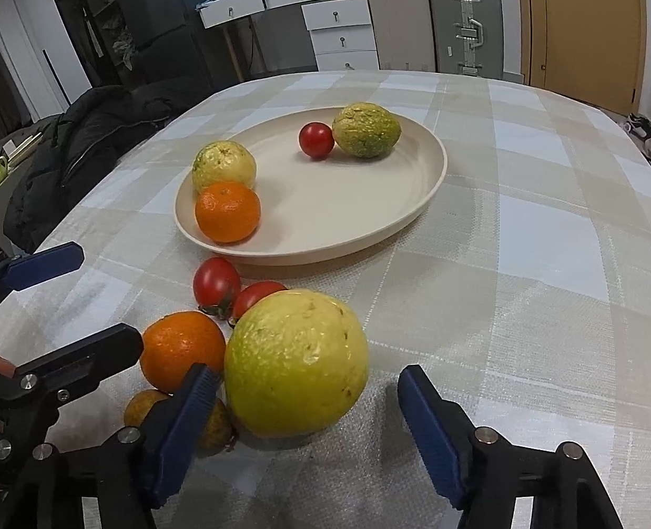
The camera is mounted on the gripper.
Q: What is the distance between the camera and the checked cloth near (x=527, y=295), in m? Digits only.
A: 0.149
Q: Between the point at (x=96, y=419) and the point at (x=202, y=27), how far is it, in m? Digits only.
A: 2.242
Q: What's the range from the camera to the point at (x=165, y=369), in m? Digits only.
A: 0.117
